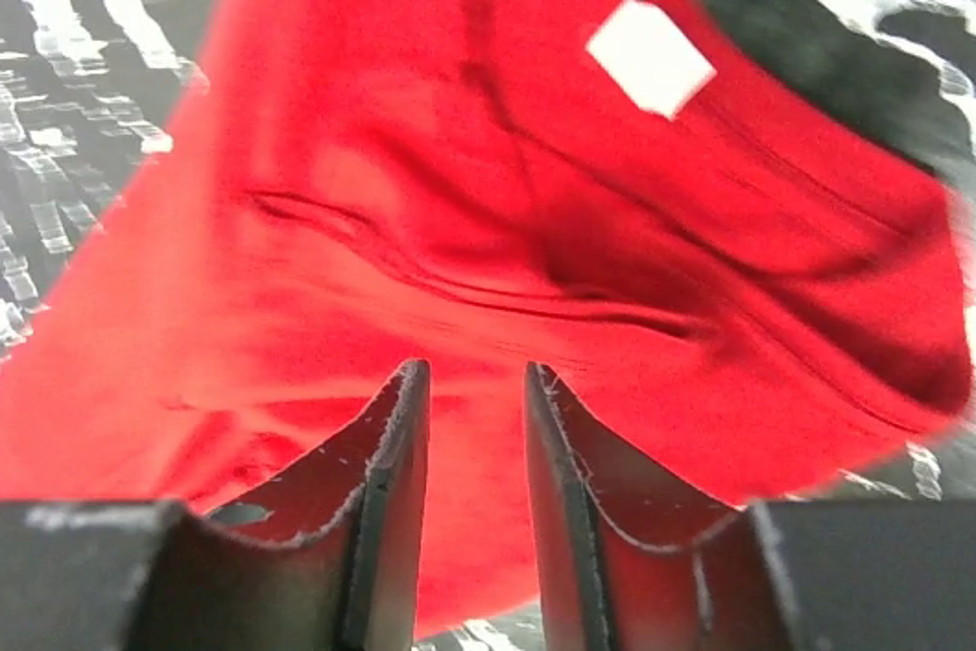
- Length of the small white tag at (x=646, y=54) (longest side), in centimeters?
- about 3.4 centimeters
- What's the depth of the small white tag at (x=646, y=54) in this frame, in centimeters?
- about 21.2 centimeters
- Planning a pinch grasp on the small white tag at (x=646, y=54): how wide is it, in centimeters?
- about 2.2 centimeters
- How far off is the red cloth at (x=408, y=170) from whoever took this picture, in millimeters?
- about 254 millimeters
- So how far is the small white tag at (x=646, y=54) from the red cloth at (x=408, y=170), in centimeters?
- about 9.0 centimeters
